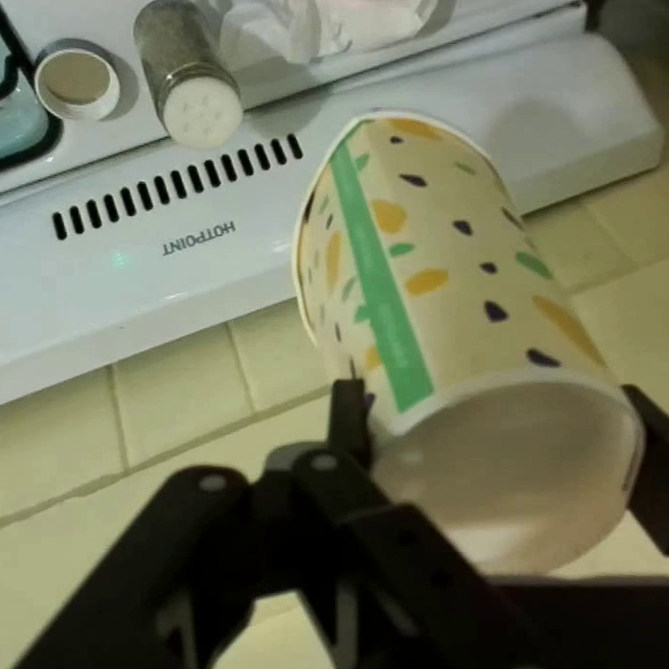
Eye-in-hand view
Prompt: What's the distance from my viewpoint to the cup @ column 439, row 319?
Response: The estimated depth of the cup @ column 439, row 319 from the camera is 5.6 inches.

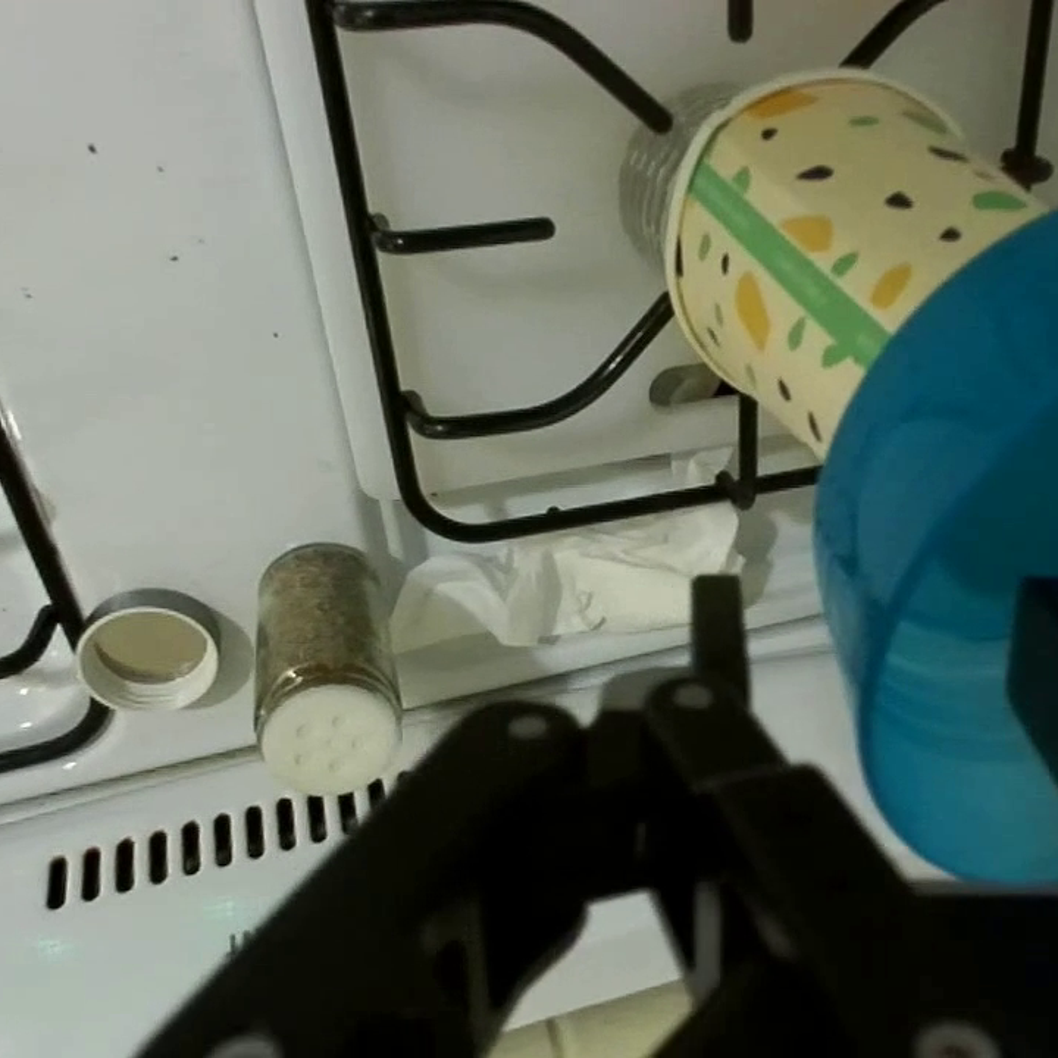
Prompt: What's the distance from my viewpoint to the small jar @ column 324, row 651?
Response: The estimated depth of the small jar @ column 324, row 651 from the camera is 12.9 inches.

